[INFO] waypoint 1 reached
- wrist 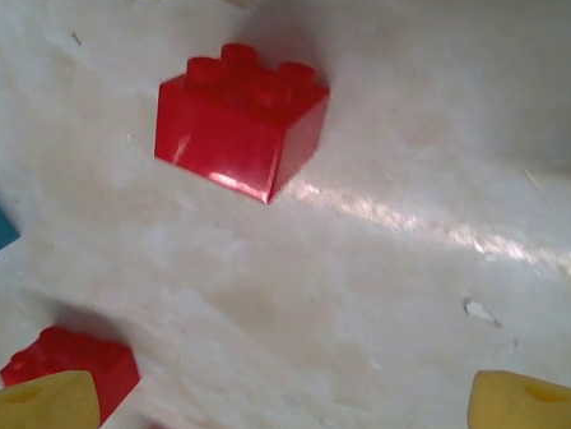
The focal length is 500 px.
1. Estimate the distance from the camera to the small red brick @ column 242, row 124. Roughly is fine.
Depth: 11 centimetres.
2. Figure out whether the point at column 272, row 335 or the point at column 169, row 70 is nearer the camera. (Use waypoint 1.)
The point at column 169, row 70 is nearer the lens.
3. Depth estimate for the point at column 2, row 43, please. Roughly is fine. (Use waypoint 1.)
17 centimetres, roughly.
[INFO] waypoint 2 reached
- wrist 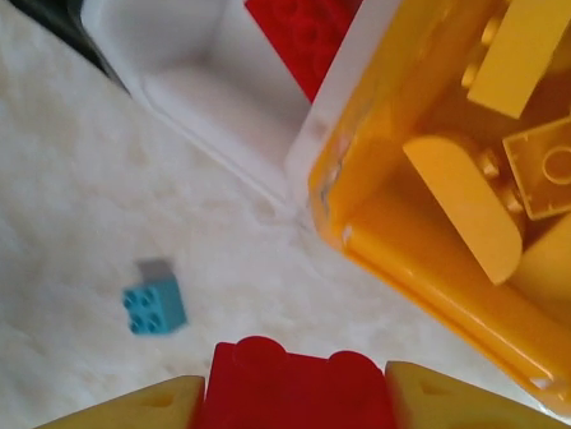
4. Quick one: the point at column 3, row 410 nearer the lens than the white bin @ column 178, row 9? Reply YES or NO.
NO
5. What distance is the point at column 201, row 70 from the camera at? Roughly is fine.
Around 26 centimetres.
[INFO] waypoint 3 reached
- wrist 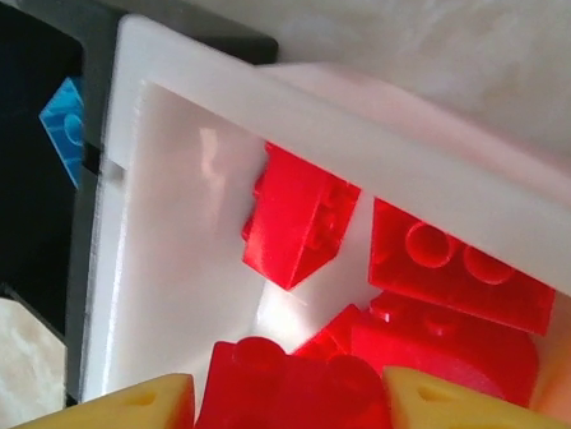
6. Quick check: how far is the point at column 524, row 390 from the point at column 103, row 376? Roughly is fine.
Close to 11 centimetres.
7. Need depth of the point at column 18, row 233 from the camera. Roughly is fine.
Estimated at 24 centimetres.
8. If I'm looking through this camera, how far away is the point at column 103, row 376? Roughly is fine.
14 centimetres from the camera.
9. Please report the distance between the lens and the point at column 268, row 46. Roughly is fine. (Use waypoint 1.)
It's about 13 centimetres away.
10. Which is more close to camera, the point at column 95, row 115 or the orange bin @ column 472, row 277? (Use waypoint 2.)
Pretty sure it's the orange bin @ column 472, row 277.
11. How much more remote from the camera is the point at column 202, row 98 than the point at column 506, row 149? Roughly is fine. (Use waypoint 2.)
Just about 5 centimetres.
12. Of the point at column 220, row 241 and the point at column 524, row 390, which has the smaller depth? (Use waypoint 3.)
The point at column 524, row 390 is closest.
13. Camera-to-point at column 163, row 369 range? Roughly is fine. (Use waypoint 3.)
That's 17 centimetres.
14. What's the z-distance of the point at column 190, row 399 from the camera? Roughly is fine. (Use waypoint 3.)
Roughly 9 centimetres.
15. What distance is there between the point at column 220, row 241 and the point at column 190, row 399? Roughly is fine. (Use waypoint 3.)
Somewhere around 7 centimetres.
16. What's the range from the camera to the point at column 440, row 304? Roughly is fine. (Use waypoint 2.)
Close to 20 centimetres.
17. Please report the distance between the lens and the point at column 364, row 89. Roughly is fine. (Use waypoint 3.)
The depth is 14 centimetres.
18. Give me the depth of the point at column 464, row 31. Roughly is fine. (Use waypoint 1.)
Roughly 11 centimetres from the viewpoint.
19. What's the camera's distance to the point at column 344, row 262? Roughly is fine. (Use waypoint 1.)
The depth is 15 centimetres.
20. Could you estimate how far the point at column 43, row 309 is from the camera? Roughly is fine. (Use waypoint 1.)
It's 23 centimetres away.
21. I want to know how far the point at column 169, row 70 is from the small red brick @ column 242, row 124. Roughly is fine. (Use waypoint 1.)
5 centimetres or so.
